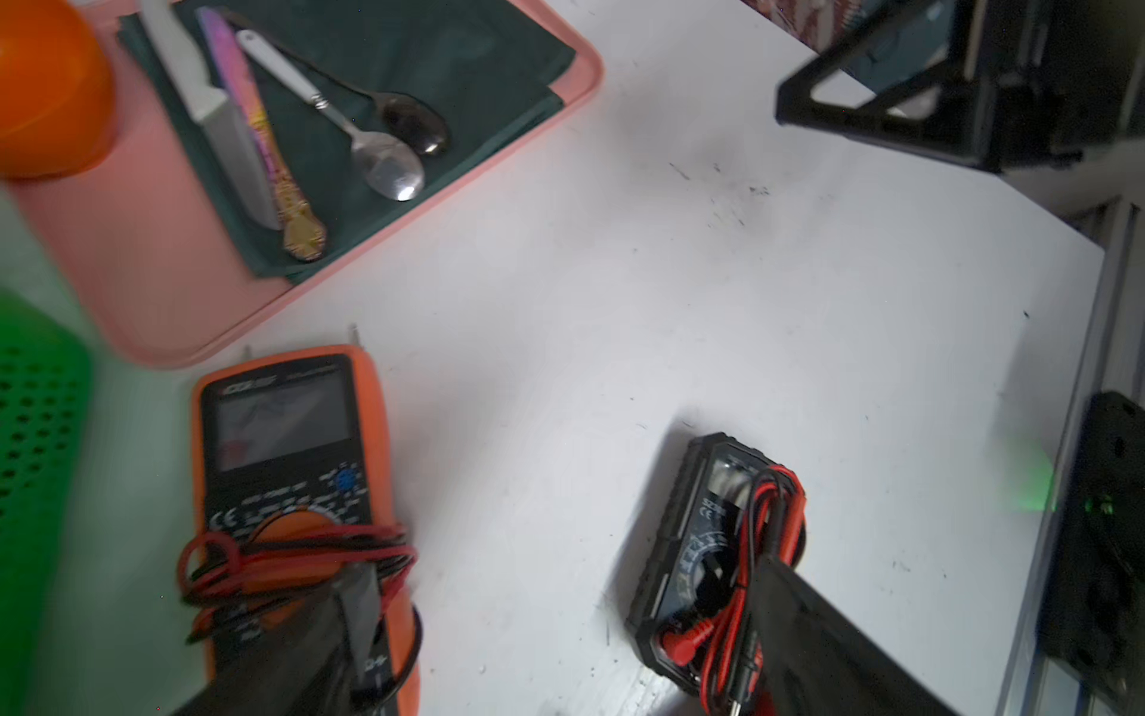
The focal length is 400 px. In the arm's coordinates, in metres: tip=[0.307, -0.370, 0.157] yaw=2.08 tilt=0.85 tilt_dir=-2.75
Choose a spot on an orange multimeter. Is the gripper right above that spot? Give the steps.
Orange multimeter: pixel (284, 447)
Going straight down, the gripper lands at: (531, 542)
Error right in the image ≈ -0.118 m
Error up in the image ≈ 0.041 m
Image right, in the arm's axes = (cos(yaw), sin(yaw)) = (cos(2.08), sin(2.08)) = (-0.487, 0.873)
Image up, in the arm's axes = (-sin(yaw), cos(yaw)) = (-0.873, -0.487)
Move = error right · image right + error up · image up = -0.118 · (-0.487, 0.873) + 0.041 · (-0.873, -0.487) = (0.022, -0.123) m
Goal = tip + move = (0.307, -0.370) + (0.022, -0.123) = (0.329, -0.493) m
Length of the move = √(0.022² + (-0.123)²) = 0.125 m
Lined up (within 0.02 m)? 0.125 ≥ 0.02, so no
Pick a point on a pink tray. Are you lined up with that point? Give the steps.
Pink tray: pixel (155, 292)
Going straight down, the gripper lands at: (531, 542)
Error right in the image ≈ -0.226 m
Error up in the image ≈ 0.128 m
Image right, in the arm's axes = (cos(yaw), sin(yaw)) = (cos(2.08), sin(2.08)) = (-0.487, 0.873)
Image up, in the arm's axes = (-sin(yaw), cos(yaw)) = (-0.873, -0.487)
Move = error right · image right + error up · image up = -0.226 · (-0.487, 0.873) + 0.128 · (-0.873, -0.487) = (-0.002, -0.260) m
Goal = tip + move = (0.307, -0.370) + (-0.002, -0.260) = (0.305, -0.630) m
Length of the move = √((-0.002)² + (-0.260)²) = 0.260 m
Lined up (within 0.02 m)? 0.260 ≥ 0.02, so no
